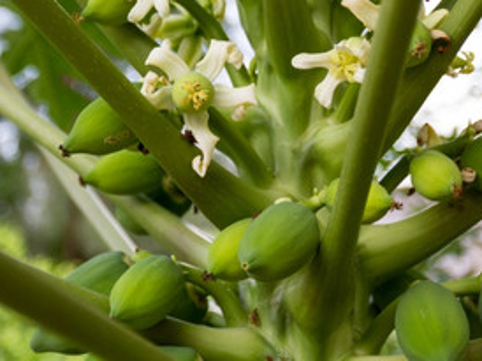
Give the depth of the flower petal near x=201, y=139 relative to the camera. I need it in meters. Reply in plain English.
It's about 0.695 m away.
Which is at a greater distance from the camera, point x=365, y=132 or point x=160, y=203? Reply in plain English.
Point x=160, y=203 is further away.
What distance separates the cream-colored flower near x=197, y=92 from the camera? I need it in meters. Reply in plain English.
0.696 m.
